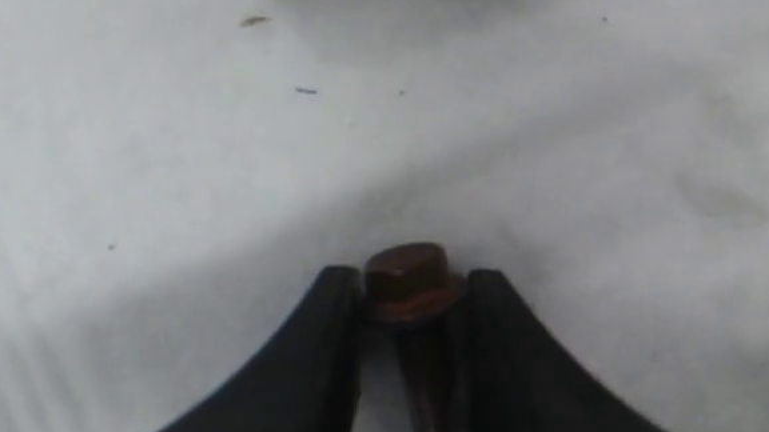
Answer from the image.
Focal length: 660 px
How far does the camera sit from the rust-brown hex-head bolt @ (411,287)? 4.3 inches
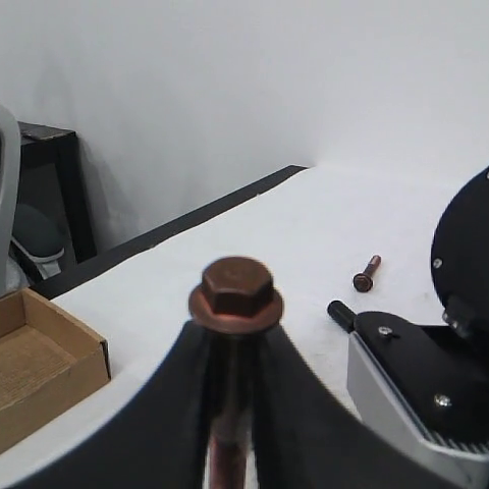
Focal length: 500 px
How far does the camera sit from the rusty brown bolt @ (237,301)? 3.7 inches
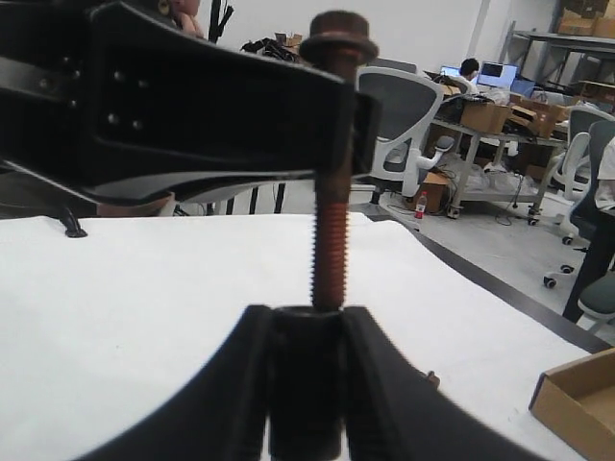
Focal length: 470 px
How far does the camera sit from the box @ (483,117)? 136.3 inches
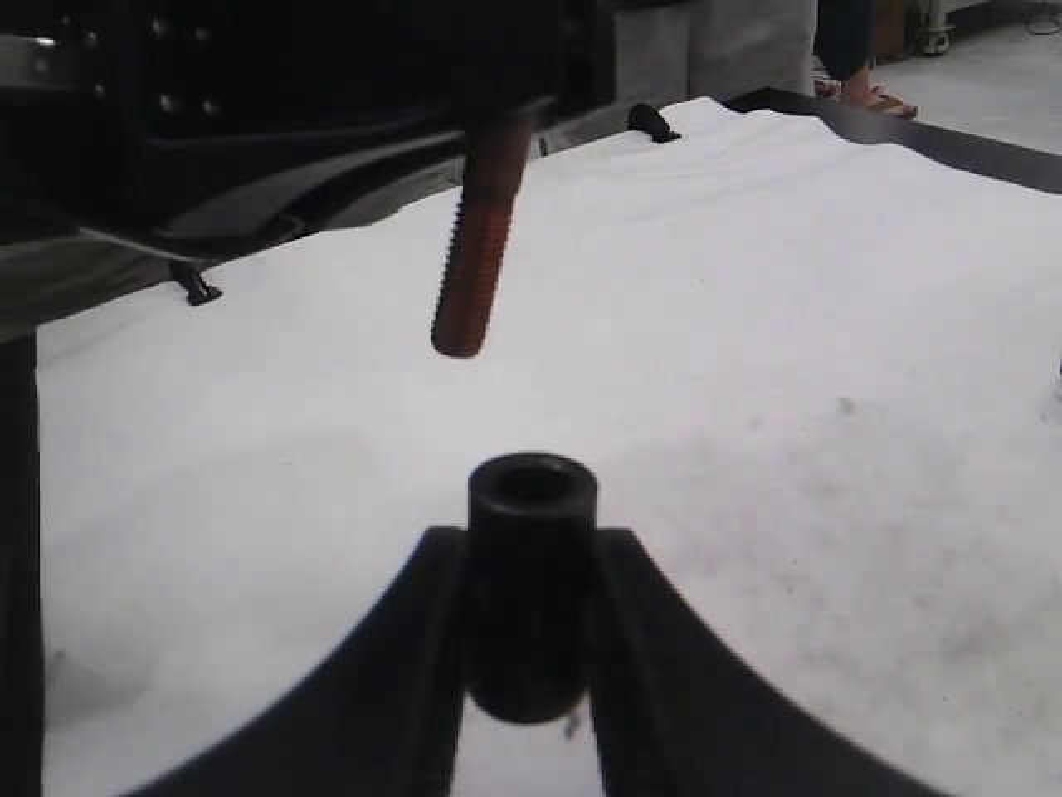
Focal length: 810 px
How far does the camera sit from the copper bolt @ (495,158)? 4.8 inches
